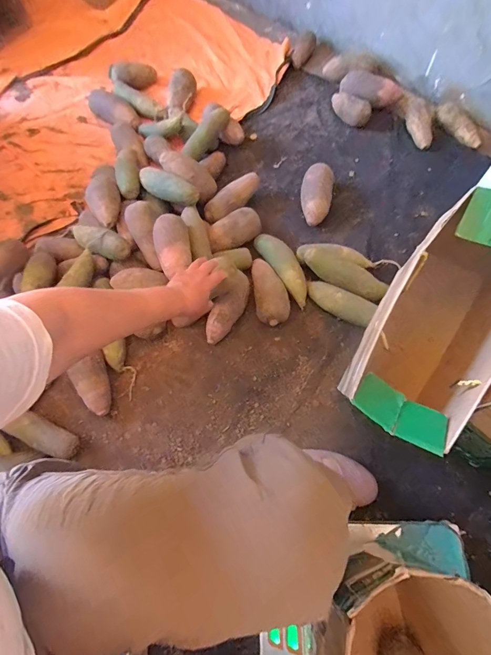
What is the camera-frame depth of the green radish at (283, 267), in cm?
83.3
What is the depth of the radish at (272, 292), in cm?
81.2
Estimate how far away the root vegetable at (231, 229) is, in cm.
84.2
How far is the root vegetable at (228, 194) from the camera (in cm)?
88.8
